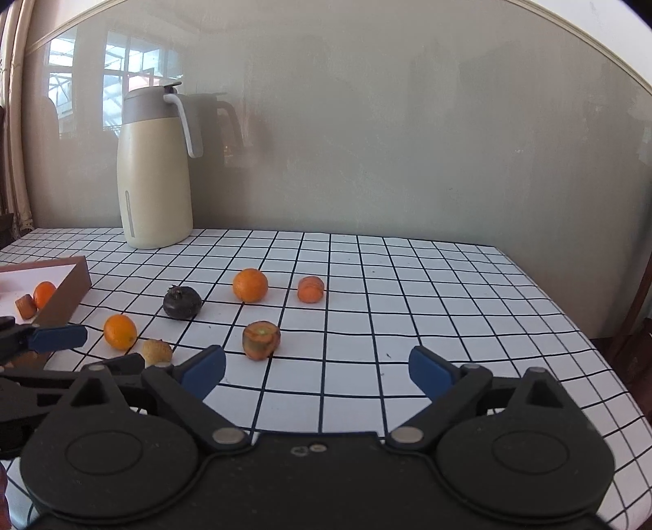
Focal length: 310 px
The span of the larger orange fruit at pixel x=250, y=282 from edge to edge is 4.0 cm.
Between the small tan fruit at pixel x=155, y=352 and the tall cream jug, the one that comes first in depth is the small tan fruit.
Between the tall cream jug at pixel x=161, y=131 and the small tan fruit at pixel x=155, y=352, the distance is 35.3 cm.
